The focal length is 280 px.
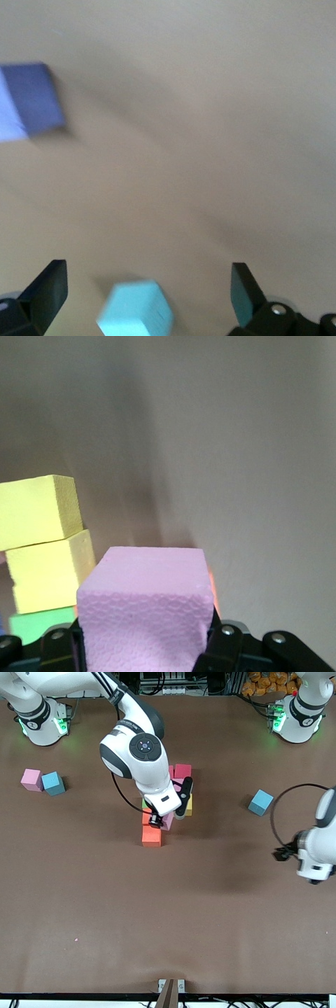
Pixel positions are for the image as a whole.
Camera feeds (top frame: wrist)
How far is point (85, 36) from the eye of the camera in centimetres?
25.7

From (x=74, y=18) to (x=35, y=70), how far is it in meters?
0.061

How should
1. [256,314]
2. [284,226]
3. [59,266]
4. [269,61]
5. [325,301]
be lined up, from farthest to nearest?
[325,301] → [284,226] → [269,61] → [59,266] → [256,314]

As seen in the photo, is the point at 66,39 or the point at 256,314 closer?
the point at 256,314

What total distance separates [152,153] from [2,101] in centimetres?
14.2

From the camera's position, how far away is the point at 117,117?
0.281m

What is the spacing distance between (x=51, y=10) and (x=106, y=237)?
0.251 metres

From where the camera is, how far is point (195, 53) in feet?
0.791

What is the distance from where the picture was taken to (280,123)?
248mm

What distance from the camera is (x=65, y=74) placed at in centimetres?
27.7

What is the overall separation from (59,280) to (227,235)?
0.670ft

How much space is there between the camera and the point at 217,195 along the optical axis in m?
0.289

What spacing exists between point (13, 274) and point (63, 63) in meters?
0.334

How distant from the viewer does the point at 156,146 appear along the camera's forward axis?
28.3 centimetres

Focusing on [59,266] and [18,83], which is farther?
[18,83]

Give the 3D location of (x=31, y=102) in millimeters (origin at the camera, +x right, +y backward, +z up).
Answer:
(-127, -258, 61)

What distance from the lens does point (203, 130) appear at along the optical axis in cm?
26.6

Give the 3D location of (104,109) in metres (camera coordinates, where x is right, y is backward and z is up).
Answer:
(-0.064, -0.282, 0.058)

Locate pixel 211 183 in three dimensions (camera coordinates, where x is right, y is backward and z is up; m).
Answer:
(0.044, -0.286, -0.016)

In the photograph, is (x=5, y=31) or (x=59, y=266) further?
(x=5, y=31)

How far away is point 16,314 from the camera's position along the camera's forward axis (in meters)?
0.098

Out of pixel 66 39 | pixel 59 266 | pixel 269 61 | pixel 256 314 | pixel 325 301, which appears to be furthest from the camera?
pixel 325 301

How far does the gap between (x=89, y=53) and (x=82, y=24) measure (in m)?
0.024
